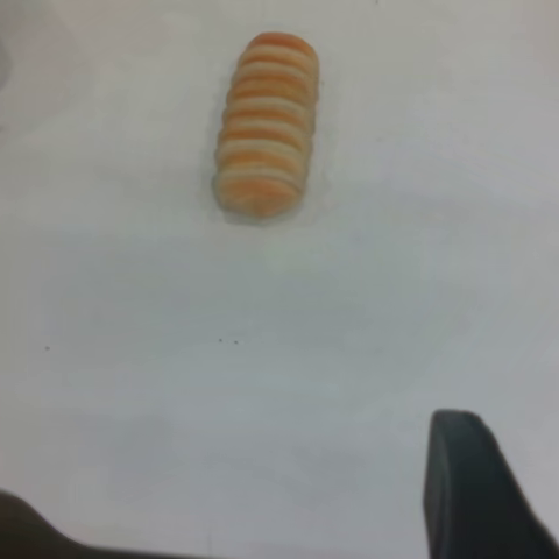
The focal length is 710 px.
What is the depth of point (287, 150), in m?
0.462
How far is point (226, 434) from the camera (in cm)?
41.5
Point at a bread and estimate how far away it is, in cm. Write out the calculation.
Pixel: (266, 139)
Edge pixels: (224, 118), (312, 133)
Size in the image = sqrt((312 - 224)**2 + (133 - 118)**2) = 89 px
Actual size ~ 6.1 cm
Distance = focal length * actual size / size in the image = 710 * 6.1 / 89 = 48.7 cm
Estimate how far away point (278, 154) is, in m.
0.459
